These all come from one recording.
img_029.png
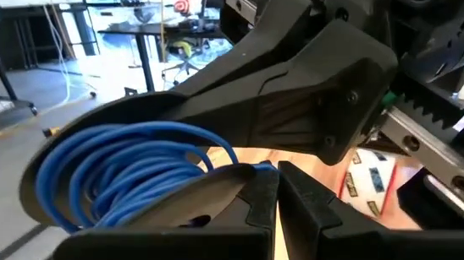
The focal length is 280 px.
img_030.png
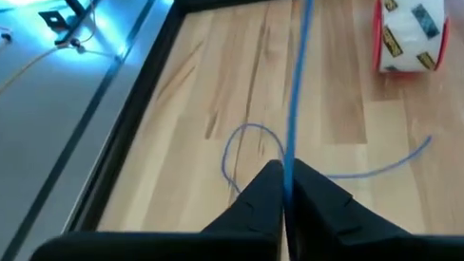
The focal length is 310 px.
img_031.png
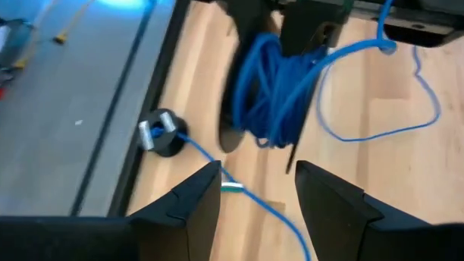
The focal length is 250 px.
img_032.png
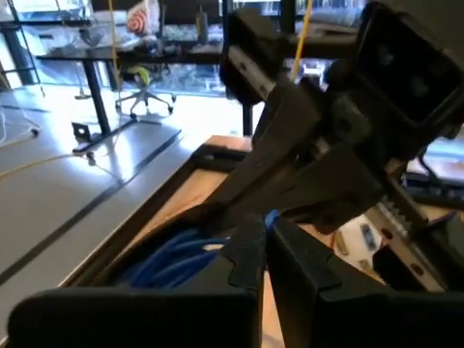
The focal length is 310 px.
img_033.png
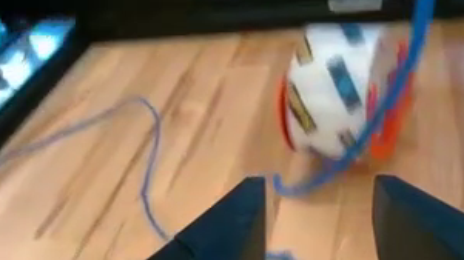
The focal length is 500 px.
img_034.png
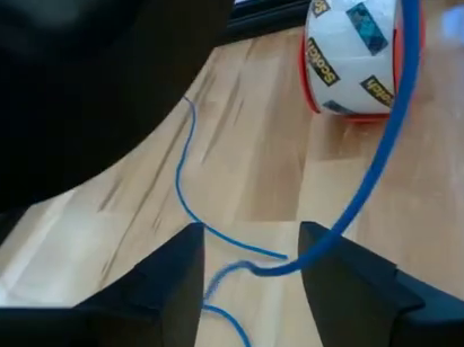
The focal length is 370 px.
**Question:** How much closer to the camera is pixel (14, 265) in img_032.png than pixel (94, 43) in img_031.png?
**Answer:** 0.529 m

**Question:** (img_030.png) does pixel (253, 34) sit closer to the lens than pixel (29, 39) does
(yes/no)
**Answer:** yes

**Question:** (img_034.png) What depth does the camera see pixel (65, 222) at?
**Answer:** about 0.315 m

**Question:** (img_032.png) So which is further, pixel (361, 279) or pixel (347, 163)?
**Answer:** pixel (347, 163)

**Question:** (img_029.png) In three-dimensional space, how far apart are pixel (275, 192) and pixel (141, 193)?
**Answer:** about 0.042 m

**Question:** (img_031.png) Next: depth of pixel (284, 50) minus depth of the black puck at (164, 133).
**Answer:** about -0.219 m

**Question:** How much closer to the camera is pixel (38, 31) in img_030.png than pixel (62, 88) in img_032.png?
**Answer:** 1.337 m

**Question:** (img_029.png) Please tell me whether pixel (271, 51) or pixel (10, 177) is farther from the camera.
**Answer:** pixel (10, 177)

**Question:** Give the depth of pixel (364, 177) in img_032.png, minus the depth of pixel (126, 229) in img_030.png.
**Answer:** -0.184 m

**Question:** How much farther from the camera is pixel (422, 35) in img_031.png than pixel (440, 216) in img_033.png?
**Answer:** 0.061 m

